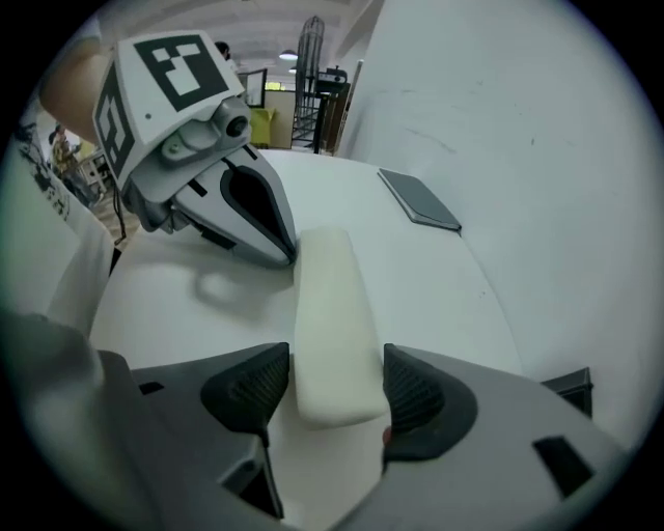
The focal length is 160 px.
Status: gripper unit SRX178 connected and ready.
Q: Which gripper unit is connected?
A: The connected gripper unit is SRX178.
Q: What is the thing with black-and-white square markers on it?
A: Another gripper device
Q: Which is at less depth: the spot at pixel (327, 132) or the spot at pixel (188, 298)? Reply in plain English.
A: The spot at pixel (188, 298) is in front.
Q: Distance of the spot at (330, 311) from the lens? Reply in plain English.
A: Roughly 4.4 inches.
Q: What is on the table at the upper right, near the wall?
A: It is a flat, dark grey rectangular object that looks like a notebook or a thin case.
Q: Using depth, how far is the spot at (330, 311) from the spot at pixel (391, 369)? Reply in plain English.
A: Looks like 2.2 inches.
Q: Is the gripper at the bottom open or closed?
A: Partly open, around a white object
